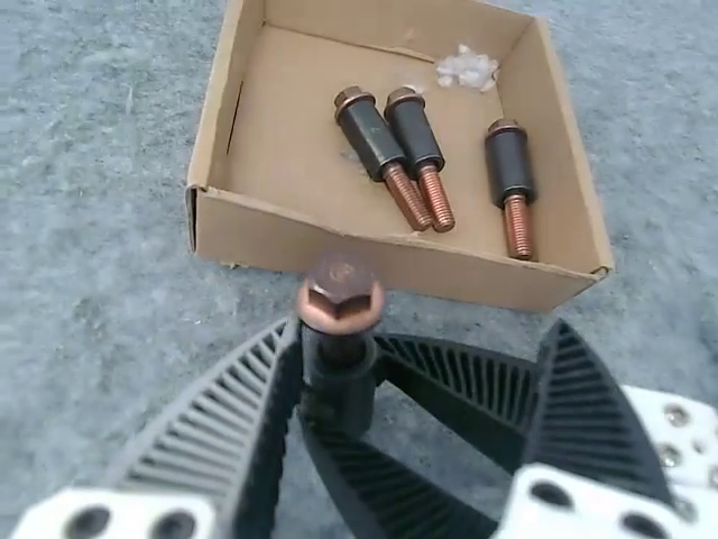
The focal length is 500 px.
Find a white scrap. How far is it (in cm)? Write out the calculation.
Pixel: (466, 67)
Edges: (438, 63), (497, 71)
Apparent size = √((497 - 438)² + (71 - 63)²) = 60 px
Physical size ≈ 3.3 cm
Depth = focal length · physical size / apparent size = 500 · 3.3 / 60 = 27.5 cm
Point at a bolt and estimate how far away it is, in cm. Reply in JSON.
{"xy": [341, 301], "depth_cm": 10.7}
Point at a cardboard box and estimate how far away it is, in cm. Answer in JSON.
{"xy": [337, 241], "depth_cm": 17.3}
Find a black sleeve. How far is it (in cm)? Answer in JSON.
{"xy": [337, 387], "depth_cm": 12.4}
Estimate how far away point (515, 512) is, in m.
0.071
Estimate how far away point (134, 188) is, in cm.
20.3
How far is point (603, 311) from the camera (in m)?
0.226
